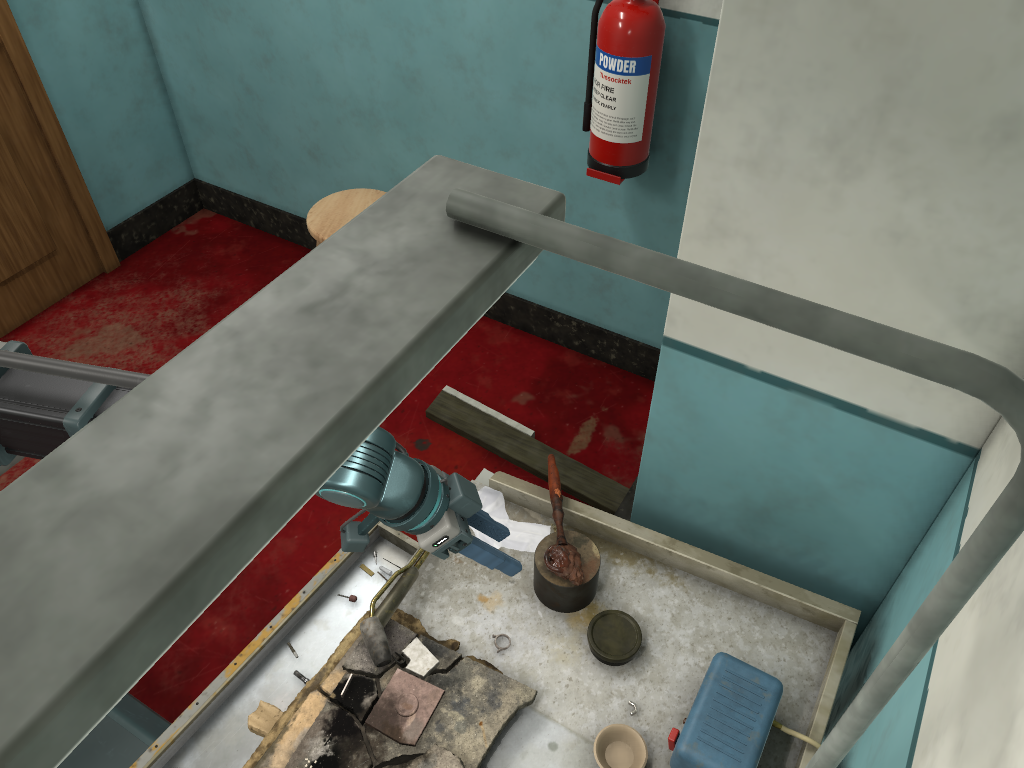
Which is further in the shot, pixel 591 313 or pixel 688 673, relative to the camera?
pixel 591 313

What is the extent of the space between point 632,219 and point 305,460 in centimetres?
193.3

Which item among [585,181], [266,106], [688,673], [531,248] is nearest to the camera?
[531,248]

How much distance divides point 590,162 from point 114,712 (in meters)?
1.56

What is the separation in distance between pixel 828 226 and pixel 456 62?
1.59 m

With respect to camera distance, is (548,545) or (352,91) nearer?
(548,545)

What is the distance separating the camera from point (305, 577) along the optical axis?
2005mm

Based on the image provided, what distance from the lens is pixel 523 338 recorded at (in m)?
2.64

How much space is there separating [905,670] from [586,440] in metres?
1.82

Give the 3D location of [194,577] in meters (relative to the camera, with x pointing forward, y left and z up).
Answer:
(0.306, 0.122, -0.074)

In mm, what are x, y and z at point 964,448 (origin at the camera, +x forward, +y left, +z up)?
(875, -498, -71)

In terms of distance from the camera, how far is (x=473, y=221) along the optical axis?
17.87 inches

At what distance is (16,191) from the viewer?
8.193ft

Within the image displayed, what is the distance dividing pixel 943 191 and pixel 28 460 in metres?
2.39

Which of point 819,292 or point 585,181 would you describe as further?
point 585,181

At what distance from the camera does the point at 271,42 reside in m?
2.45

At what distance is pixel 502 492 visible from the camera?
1.18 meters

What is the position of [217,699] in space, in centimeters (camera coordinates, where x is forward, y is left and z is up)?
(112.0, 41.5, -44.4)

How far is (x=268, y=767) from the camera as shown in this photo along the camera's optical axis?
89.9 centimetres

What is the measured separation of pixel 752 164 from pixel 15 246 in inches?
100.66

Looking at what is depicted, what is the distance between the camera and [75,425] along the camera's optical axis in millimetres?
697

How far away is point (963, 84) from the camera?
658 millimetres

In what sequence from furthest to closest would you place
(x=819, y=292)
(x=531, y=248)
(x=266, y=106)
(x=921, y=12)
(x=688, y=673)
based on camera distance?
1. (x=266, y=106)
2. (x=688, y=673)
3. (x=819, y=292)
4. (x=921, y=12)
5. (x=531, y=248)
